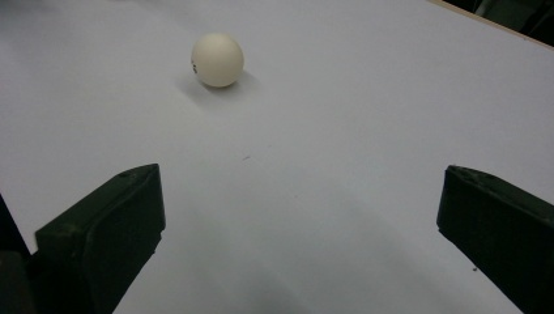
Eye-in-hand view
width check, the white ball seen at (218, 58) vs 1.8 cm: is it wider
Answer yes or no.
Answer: Yes.
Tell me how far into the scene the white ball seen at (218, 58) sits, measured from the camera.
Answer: The white ball seen at (218, 58) sits about 20.5 cm away.
